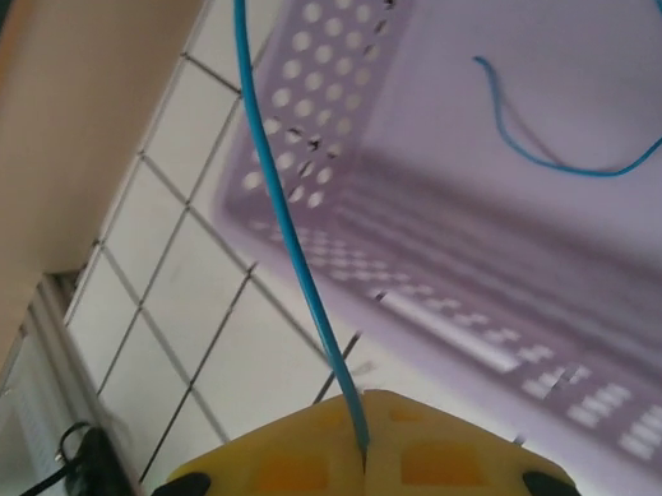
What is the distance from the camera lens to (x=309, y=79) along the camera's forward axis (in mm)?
260

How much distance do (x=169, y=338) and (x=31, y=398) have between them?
10.07 inches

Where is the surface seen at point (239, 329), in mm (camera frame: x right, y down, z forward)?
(-63, 56, 353)

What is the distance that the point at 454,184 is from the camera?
10.02 inches

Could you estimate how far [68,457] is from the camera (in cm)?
45.4

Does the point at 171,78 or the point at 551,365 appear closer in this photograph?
the point at 551,365

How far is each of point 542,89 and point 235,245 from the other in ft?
0.53

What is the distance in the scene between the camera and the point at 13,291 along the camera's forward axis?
573mm

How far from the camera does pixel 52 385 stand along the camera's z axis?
1.715 ft

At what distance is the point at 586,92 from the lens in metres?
0.22

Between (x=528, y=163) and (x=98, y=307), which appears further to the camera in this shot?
(x=98, y=307)

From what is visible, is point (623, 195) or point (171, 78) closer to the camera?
point (623, 195)

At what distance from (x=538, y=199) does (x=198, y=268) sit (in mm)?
261

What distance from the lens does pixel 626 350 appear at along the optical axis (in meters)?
0.20

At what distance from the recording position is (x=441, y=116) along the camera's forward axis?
10.41 inches

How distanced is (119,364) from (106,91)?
267mm

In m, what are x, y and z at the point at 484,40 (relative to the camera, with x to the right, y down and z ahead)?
(0.079, -0.108, 0.253)

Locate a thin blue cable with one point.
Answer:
[279,196]
